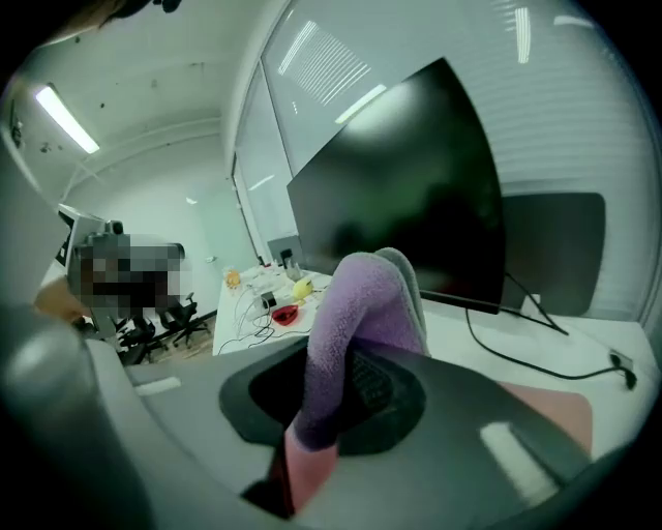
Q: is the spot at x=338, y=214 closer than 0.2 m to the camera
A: No
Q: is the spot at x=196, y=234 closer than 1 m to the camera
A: No
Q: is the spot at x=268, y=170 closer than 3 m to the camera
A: Yes
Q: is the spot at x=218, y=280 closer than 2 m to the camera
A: No
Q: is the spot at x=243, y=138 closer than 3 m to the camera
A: Yes
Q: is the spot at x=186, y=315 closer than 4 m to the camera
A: Yes
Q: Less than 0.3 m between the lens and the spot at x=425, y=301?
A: No
